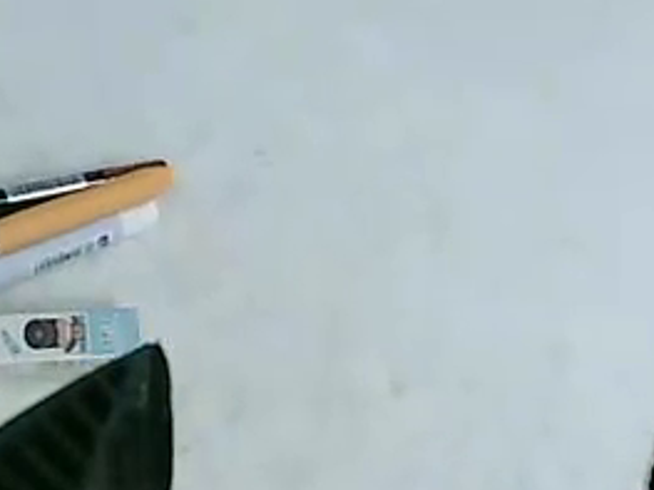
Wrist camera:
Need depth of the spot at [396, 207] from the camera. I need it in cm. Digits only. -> 40.6
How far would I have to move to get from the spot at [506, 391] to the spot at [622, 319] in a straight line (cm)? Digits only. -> 5.8
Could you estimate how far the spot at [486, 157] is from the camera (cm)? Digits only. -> 42.7
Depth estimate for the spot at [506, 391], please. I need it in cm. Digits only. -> 39.0
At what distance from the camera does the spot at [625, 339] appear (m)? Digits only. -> 0.413
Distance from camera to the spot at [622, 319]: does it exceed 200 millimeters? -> yes
